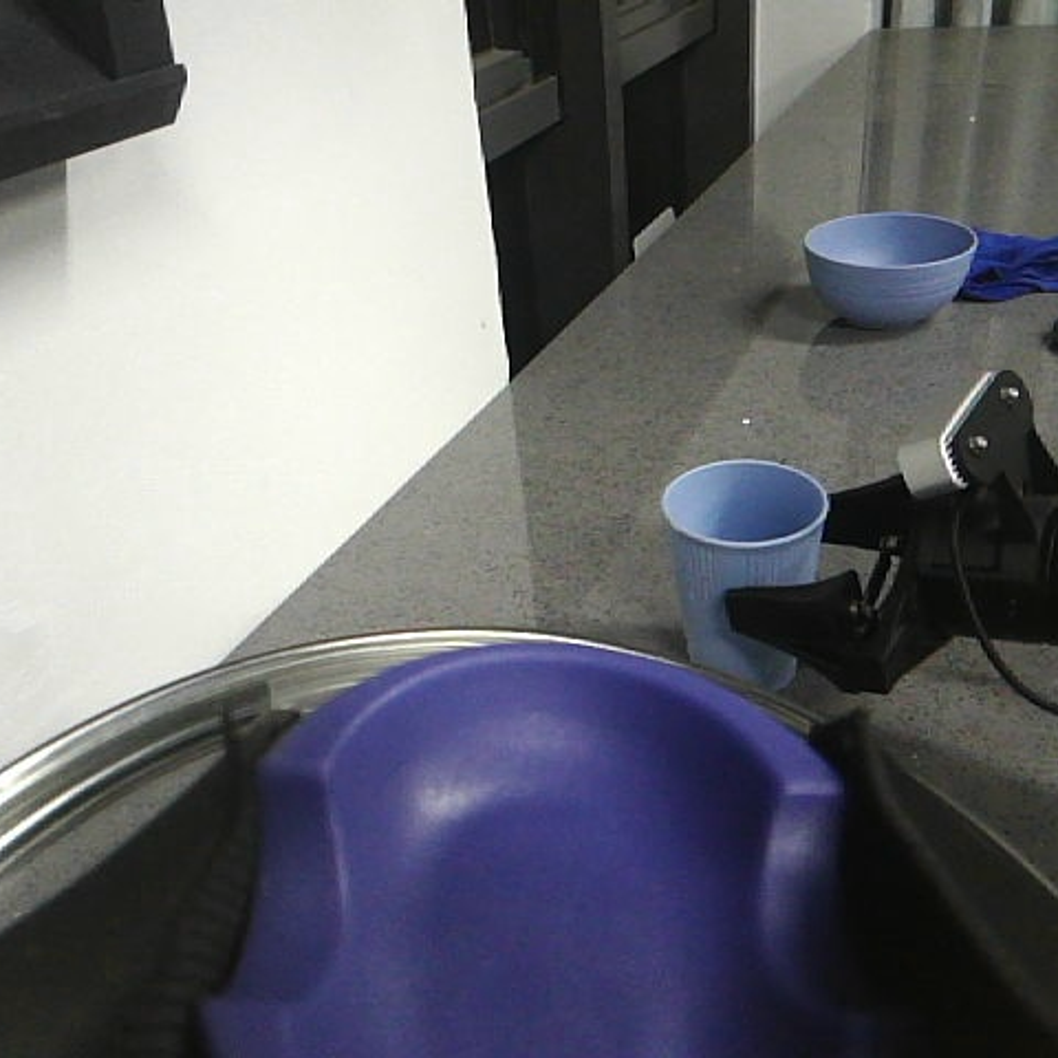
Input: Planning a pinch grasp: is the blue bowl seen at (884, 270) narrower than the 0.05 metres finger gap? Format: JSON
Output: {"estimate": false}
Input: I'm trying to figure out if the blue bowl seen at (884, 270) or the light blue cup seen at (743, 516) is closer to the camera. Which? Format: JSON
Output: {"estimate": "light blue cup"}
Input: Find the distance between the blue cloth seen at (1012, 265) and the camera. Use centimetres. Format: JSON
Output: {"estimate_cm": 97.5}
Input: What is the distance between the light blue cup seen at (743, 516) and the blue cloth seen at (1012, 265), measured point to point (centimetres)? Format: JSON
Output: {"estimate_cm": 57.0}
